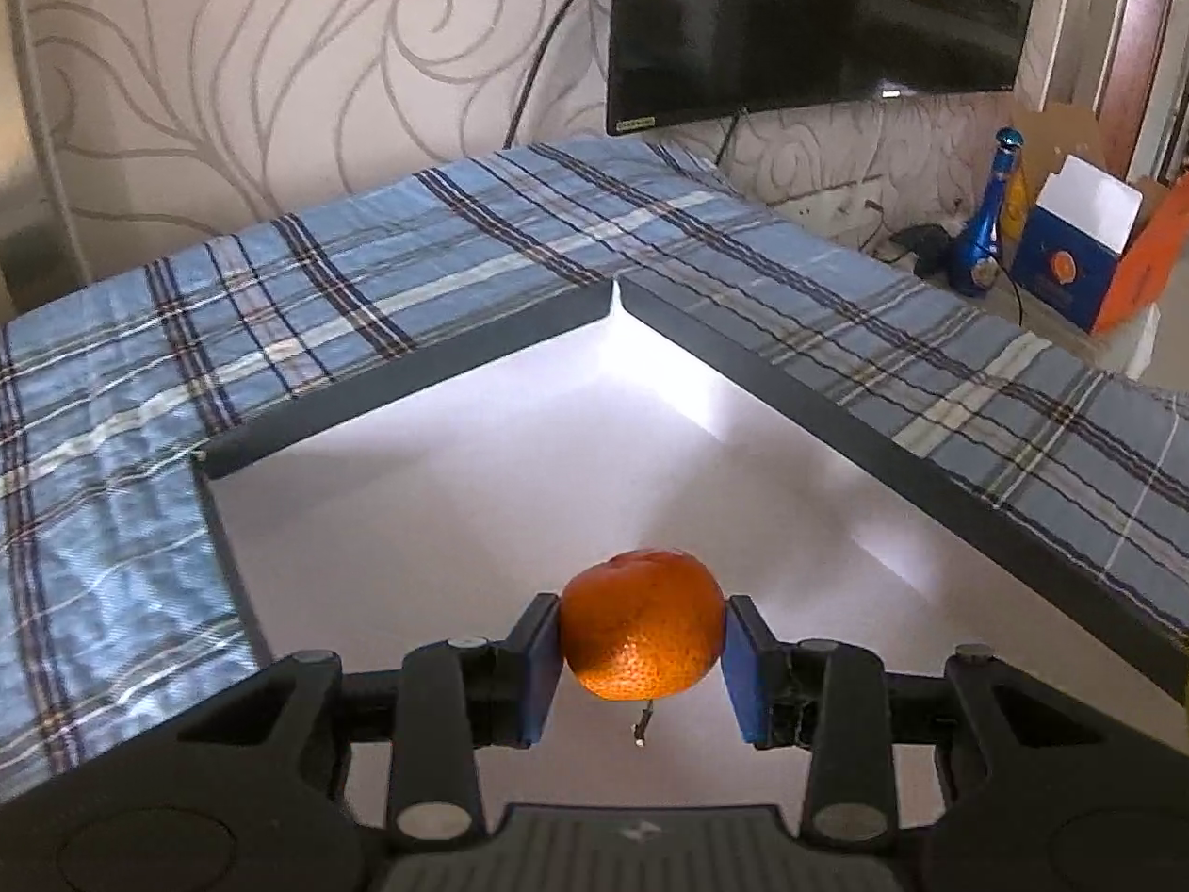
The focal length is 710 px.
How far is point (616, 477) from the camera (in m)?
0.243
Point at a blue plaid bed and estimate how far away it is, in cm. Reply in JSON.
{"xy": [81, 441], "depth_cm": 24.2}
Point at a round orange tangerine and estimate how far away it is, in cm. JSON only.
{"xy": [643, 636], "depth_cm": 13.4}
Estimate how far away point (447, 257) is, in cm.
36.5
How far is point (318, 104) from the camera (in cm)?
46.6
